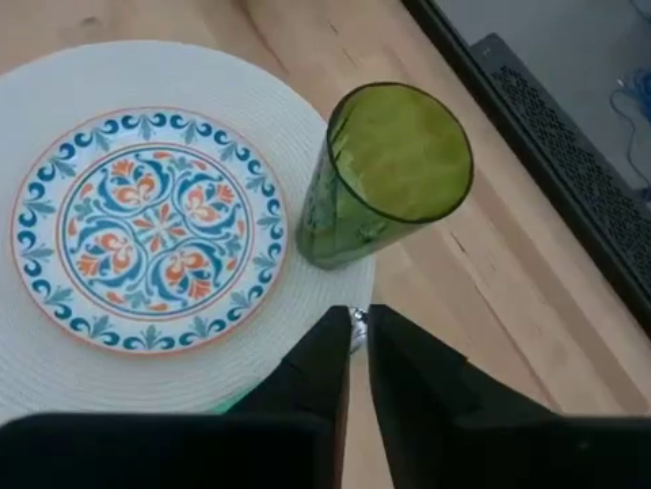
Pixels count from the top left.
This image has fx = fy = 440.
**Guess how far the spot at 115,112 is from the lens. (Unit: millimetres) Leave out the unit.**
362

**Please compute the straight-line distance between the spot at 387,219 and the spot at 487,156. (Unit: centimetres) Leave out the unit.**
29.1

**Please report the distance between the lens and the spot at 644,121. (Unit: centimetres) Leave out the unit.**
182.6

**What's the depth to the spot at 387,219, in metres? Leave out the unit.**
0.239

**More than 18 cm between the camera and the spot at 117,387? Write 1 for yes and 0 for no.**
1

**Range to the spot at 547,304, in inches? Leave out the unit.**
17.5

